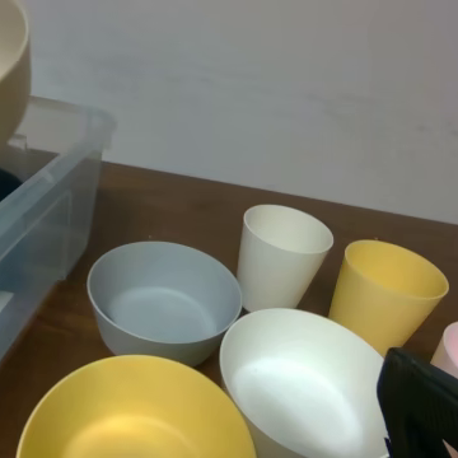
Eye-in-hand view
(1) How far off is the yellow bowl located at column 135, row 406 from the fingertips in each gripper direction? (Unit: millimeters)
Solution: Left by 26 millimetres, down by 142 millimetres, forward by 119 millimetres.
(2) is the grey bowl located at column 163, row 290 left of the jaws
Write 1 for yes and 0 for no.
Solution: 1
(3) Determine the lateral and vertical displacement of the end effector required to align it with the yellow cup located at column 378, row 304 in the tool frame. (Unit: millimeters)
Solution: Right by 147 millimetres, down by 105 millimetres.
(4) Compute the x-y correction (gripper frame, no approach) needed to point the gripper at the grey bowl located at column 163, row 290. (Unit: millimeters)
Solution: Left by 13 millimetres, down by 140 millimetres.
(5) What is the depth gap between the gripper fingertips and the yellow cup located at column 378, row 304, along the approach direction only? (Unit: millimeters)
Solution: 178 millimetres.
